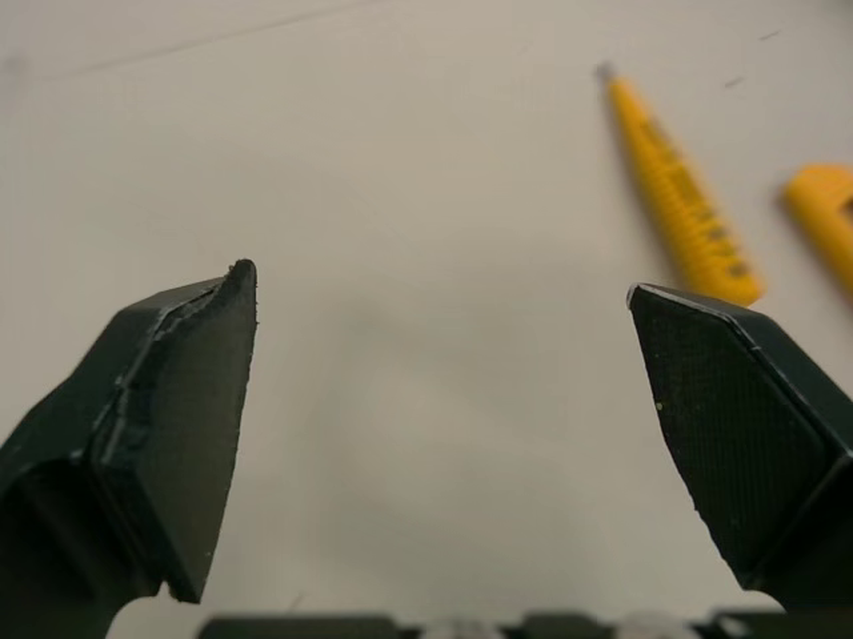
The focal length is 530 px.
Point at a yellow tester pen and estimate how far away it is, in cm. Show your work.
Position in the image: (700, 240)
Edge pixels: (647, 201), (694, 175)
Size in pixels = √((694 − 647)² + (201 − 175)²) = 54 px
Physical size ≈ 2.0 cm
Depth = focal length × physical size ÷ size in pixels = 530 × 2.0 ÷ 54 = 19.6 cm
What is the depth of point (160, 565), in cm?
6.3
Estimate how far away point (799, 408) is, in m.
0.06
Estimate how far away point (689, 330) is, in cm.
8.0
